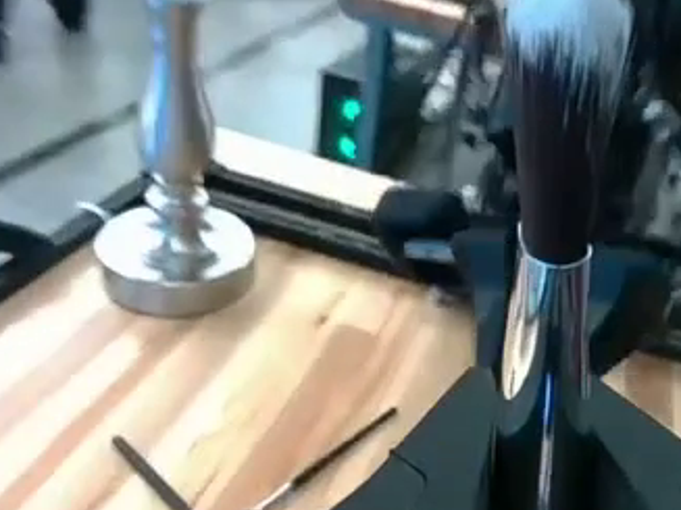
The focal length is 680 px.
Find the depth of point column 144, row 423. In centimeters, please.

49.5 cm

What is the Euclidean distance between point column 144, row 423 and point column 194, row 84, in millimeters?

249 mm

